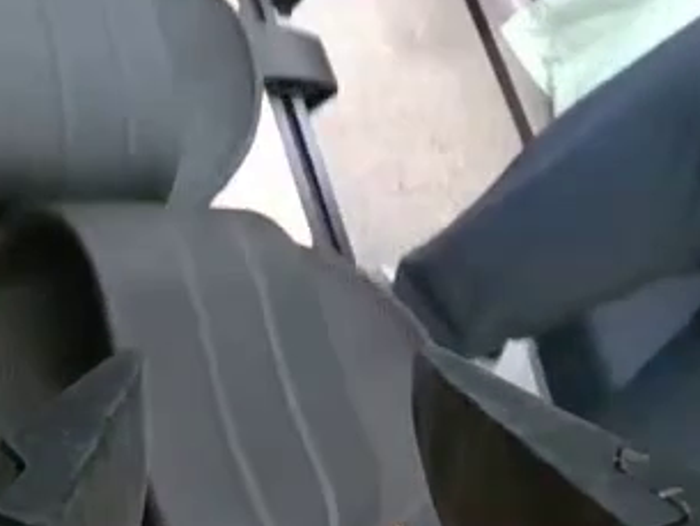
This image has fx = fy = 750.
Question: Estimate the distance that separates the surface at (24,51) and the surface at (354,173). Measure in cm. Roughly is fine.
Answer: 141 centimeters

Question: Estimate the distance that separates the surface at (271,58) and the surface at (657,198). Measure in cm. Roughly is fine.
Answer: 47 centimeters

Question: Estimate the distance that separates the surface at (79,488) and the surface at (662,113). Measure in cm. Roughly is fine.
Answer: 67 centimeters

